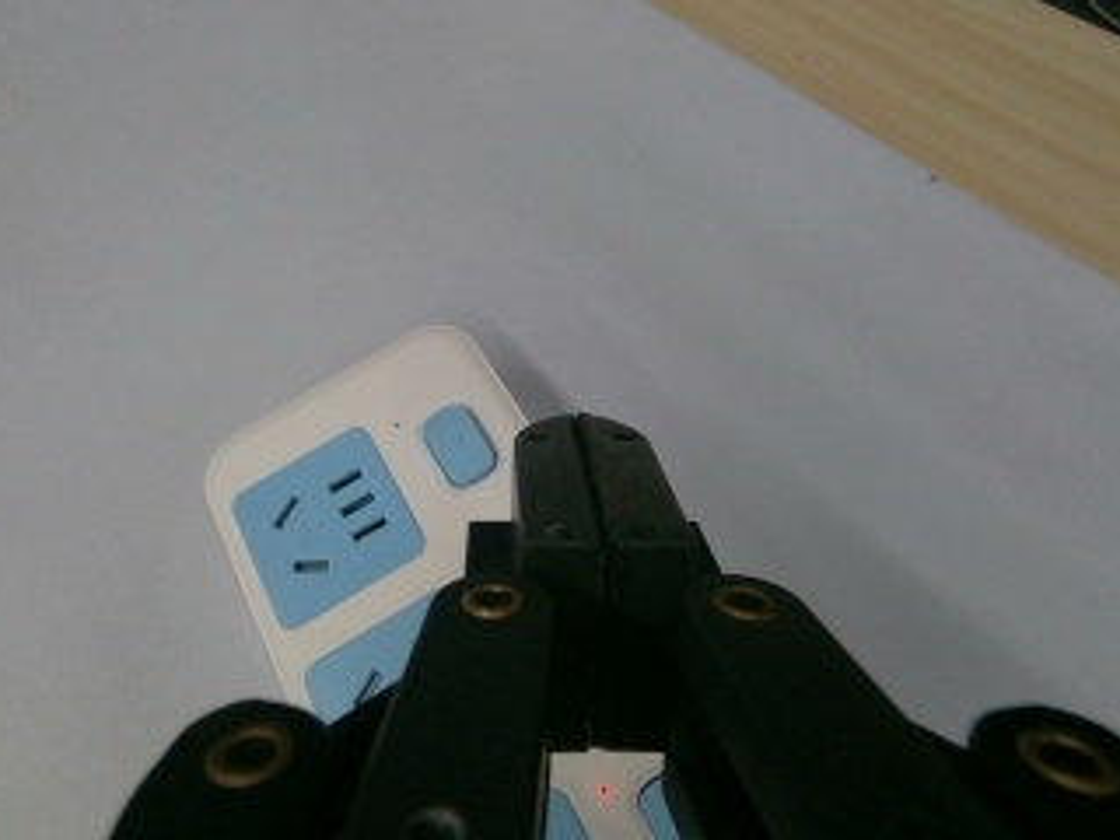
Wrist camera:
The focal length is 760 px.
From this photo, how wide is the blue switch at (463, 449), in millimeters?
Answer: 12 mm
Depth of the blue switch at (463, 449) from the viewer?
[A] 162 mm
[B] 356 mm
[C] 74 mm
[D] 780 mm
Answer: [A]
Estimate how far from the lens the power strip is.
[A] 726 mm
[B] 164 mm
[C] 345 mm
Answer: [B]
